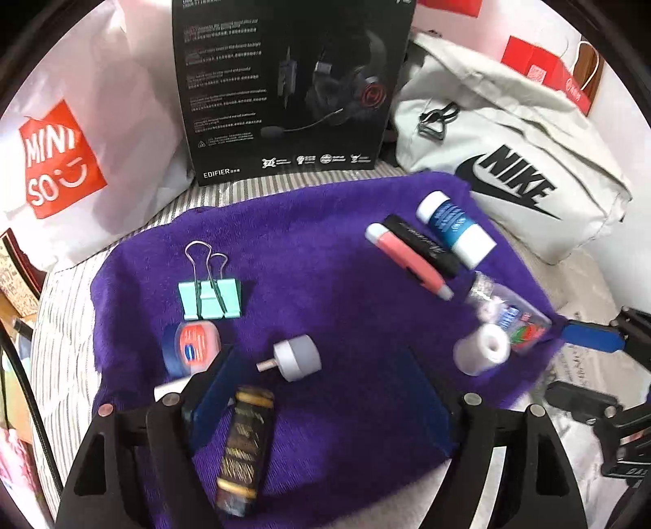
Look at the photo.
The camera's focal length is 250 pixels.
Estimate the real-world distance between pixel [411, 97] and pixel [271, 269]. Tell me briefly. ~24.5 cm
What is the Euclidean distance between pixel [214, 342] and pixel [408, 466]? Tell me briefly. About 14.2 cm.
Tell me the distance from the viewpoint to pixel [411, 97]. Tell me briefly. Pixel [411, 97] sits about 21.2 cm away.
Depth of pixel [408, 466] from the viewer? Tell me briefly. It's about 11.7 cm away.
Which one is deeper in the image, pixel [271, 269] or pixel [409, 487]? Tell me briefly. Farther: pixel [271, 269]
